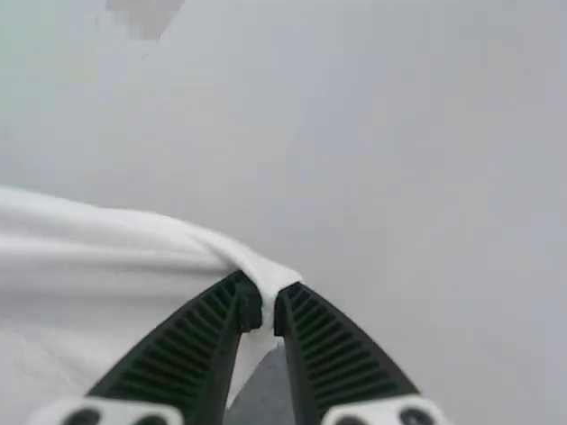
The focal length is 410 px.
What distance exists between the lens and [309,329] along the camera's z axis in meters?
0.10

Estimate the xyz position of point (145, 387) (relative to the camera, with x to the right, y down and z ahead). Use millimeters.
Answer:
(-28, 36, 84)

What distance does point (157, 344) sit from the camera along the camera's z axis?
9.4cm

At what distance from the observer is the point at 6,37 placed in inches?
16.41

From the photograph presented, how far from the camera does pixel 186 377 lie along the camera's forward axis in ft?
0.29

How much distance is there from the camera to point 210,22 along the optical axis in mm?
354

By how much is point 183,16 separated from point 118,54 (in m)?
0.07

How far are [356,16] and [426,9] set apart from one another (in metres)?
0.05

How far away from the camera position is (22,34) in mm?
414

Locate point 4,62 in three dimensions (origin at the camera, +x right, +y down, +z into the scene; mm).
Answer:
(-279, -150, 412)

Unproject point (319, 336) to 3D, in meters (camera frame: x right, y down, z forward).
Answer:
(0.009, 0.031, 0.101)

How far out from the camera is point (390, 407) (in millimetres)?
77

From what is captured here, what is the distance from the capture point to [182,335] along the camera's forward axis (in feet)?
0.32

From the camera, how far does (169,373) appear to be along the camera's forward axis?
0.290ft

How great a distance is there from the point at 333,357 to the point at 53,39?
0.44 m
